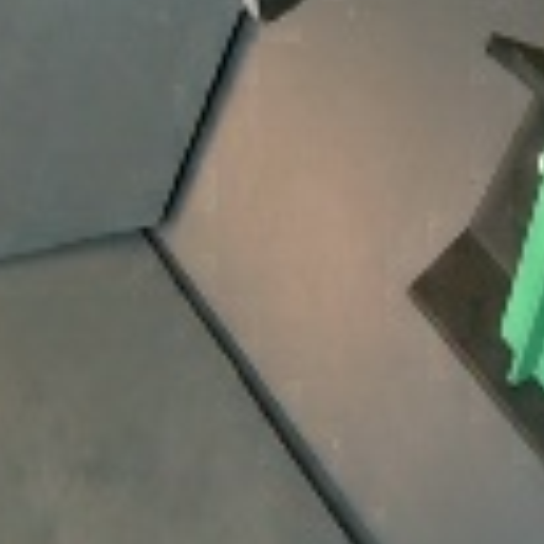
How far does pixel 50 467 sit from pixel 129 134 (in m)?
0.154

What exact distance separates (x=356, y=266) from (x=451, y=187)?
6.8 centimetres

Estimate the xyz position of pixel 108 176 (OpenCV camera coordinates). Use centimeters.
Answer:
(-9.8, -4.4, 53.1)

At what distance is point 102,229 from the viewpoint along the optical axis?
547mm

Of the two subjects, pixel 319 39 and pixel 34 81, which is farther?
pixel 34 81

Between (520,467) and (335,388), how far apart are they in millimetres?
115

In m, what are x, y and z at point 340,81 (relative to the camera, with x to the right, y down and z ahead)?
(0.039, -0.078, 0.452)

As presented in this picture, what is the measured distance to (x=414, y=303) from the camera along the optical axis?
1.284ft

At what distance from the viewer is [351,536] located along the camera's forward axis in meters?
0.468

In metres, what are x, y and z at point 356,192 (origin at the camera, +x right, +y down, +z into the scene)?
(0.047, -0.032, 0.450)

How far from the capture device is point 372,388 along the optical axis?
17.79 inches

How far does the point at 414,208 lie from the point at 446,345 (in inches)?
2.22

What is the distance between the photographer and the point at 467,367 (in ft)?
1.227

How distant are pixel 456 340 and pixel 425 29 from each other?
0.124 metres

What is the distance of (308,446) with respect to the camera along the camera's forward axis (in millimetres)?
486

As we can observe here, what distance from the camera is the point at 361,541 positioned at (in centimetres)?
46.4

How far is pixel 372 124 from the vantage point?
441 mm

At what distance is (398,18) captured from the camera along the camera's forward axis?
426 mm

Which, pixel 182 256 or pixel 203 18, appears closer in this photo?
pixel 203 18

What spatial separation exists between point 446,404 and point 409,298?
57 millimetres
